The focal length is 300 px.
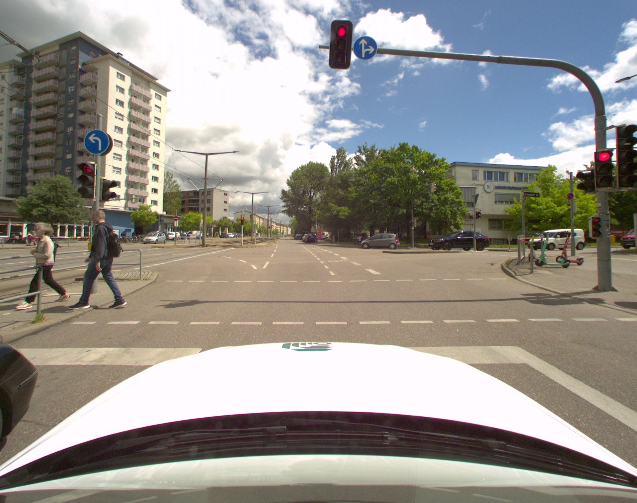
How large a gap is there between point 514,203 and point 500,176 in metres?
4.03

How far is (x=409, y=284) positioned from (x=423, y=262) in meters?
6.33

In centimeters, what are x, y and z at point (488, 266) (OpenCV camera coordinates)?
(666, 53, 1242)

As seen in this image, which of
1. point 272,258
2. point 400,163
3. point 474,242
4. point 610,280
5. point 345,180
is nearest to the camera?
point 610,280

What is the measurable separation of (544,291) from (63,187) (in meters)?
51.6

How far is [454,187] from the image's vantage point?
36.3 metres

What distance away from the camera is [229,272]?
11043 millimetres

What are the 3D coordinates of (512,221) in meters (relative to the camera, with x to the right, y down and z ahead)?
(25.64, -3.97, 41.52)

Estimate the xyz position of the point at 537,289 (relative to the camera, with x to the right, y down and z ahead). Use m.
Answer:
(5.26, 0.89, 7.73)

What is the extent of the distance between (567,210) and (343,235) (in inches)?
1071

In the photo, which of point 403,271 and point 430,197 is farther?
point 430,197

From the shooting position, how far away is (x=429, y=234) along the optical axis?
44152mm

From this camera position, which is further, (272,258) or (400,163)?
(400,163)

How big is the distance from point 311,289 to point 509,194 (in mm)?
43214

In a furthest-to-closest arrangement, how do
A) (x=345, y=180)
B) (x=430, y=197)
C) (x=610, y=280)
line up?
(x=345, y=180) → (x=430, y=197) → (x=610, y=280)

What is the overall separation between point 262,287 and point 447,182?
3416 centimetres

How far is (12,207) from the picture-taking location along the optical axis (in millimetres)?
41089

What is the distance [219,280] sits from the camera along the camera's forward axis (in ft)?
30.5

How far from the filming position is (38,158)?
61.4m

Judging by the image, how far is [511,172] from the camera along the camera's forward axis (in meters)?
41.4

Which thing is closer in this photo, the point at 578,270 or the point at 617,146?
the point at 617,146

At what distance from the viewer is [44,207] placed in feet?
123

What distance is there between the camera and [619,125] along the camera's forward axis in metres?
6.86
